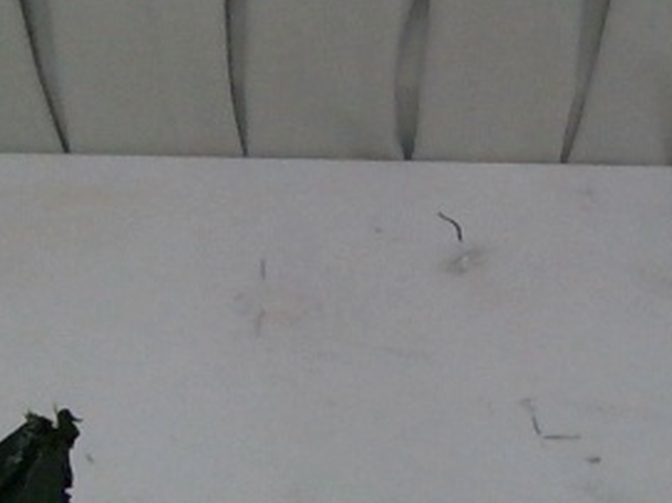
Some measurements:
excess range of pixel (534, 157) relative to the table at (323, 355) (centimeters) = 17
direct distance the table at (323, 355)–pixel (338, 298) (centimeters) = 5
distance from camera to pixel (621, 60) (centimeters) = 64
